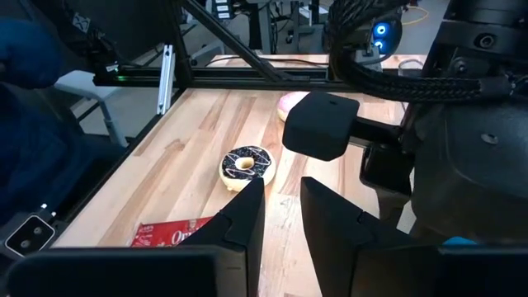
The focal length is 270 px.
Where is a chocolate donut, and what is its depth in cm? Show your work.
Position in the image: (248, 162)
Edges: (219, 174), (273, 160)
Apparent span = sqrt((273 - 219)**2 + (174 - 160)**2) = 56 px
Actual span ~ 8.0 cm
Distance from the camera = focal length * actual span / apparent span = 270 * 8.0 / 56 = 38.6 cm
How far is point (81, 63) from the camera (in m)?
0.701
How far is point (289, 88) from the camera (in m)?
0.584
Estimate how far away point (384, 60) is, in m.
0.612
